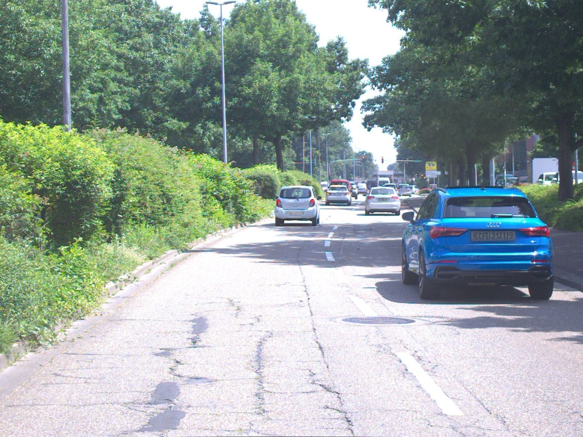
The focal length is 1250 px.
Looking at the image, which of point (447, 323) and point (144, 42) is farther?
point (144, 42)

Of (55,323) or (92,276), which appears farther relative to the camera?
(92,276)

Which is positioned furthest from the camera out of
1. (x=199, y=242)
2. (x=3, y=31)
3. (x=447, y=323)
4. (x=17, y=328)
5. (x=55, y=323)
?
(x=3, y=31)

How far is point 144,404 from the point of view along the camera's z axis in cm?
870

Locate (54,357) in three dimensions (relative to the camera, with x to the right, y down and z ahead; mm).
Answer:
(-2100, 1227, 11043)

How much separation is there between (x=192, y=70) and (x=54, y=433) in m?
69.1

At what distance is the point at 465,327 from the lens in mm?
13870

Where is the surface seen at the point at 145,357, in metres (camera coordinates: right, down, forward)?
(-1.31, 1.24, 11.16)

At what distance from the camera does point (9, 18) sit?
172 feet

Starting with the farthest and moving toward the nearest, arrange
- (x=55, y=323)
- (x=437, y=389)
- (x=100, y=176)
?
(x=100, y=176) > (x=55, y=323) > (x=437, y=389)

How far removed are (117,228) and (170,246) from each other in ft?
12.5

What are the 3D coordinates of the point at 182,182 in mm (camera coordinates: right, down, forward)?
(-2578, -846, 29555)

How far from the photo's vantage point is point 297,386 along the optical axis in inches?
379

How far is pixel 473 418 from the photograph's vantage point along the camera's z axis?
27.4 feet

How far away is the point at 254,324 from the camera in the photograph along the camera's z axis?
14.0 m

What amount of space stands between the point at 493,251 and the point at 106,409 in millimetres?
8470

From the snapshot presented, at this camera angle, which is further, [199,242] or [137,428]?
[199,242]

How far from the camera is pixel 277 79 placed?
73.2 meters

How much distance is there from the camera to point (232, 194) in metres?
44.1

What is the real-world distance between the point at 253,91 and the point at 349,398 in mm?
66554

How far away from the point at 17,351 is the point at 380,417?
3854mm

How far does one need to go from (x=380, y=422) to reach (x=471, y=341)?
14.9ft

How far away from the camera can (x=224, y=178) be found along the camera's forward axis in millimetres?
44246
